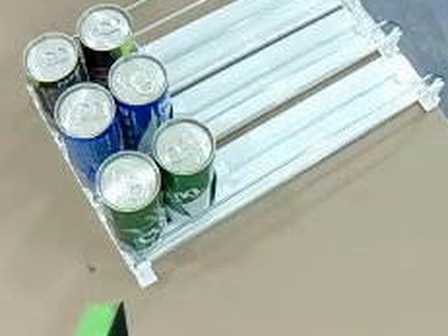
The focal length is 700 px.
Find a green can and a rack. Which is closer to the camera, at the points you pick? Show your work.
Green can: at (127, 181), depth ≈ 54.5 cm
Rack: at (288, 68), depth ≈ 76.5 cm
Compare the depths: 54.5 < 76.5
Answer: green can
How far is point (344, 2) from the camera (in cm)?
81.2
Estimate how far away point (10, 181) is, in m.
0.674
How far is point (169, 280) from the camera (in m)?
0.654
